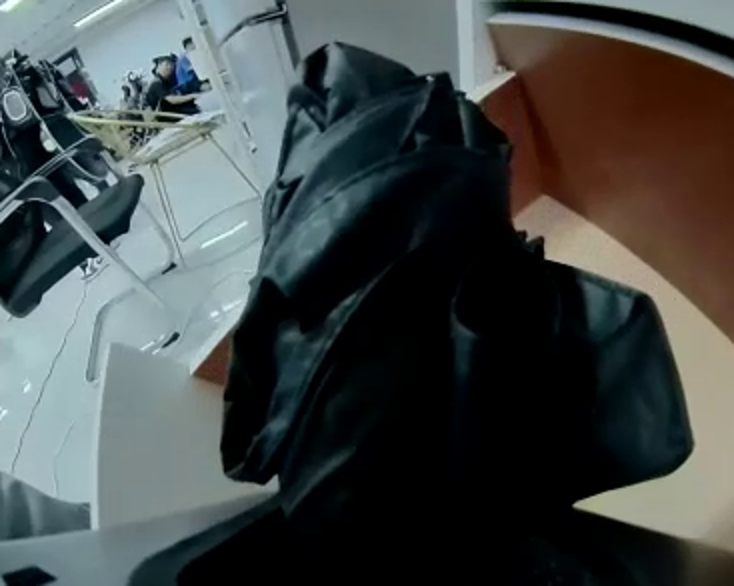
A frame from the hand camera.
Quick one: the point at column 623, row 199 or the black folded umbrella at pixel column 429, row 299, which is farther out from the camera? The point at column 623, row 199.
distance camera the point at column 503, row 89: 13.8 cm.
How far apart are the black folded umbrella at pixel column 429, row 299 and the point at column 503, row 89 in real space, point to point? 14.4 cm.
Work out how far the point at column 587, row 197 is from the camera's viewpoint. 15.3 cm.
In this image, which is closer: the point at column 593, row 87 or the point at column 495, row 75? The point at column 593, row 87.
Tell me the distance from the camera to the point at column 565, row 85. 11.4 cm.
